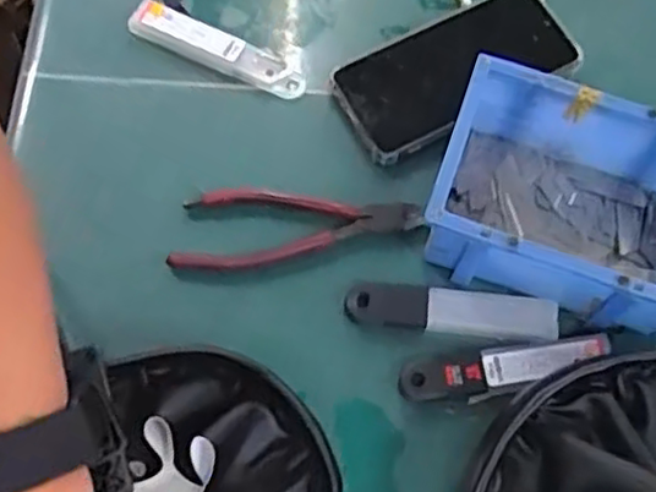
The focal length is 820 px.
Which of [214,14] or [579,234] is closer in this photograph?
[579,234]

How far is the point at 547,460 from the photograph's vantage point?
1.367ft

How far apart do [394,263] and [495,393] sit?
0.099 meters

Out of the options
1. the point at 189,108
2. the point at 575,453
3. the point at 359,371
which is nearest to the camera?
the point at 575,453

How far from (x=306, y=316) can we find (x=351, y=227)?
6.3 cm

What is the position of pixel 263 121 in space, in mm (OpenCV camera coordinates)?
(-43, -84, 552)

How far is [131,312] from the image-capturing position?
0.510 meters

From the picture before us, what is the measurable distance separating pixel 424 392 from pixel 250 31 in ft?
0.909

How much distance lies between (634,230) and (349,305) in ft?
0.635

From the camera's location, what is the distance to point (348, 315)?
49.2 centimetres

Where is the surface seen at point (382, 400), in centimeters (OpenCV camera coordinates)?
(3.2, 9.2, 48.0)

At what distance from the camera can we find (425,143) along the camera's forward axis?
0.532m

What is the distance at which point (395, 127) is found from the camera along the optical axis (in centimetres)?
54.0

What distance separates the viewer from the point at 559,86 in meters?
0.478

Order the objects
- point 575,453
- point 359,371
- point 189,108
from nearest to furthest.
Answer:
1. point 575,453
2. point 359,371
3. point 189,108

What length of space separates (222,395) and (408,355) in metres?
0.126

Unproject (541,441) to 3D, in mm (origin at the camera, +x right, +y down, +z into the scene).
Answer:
(111, 101, 418)

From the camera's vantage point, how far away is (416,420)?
476 mm

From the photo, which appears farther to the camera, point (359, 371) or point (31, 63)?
point (31, 63)

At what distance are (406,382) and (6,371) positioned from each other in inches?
9.66

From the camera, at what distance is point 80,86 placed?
55.8 centimetres

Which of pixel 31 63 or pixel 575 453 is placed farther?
pixel 31 63

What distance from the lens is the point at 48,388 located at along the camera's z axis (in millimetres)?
307
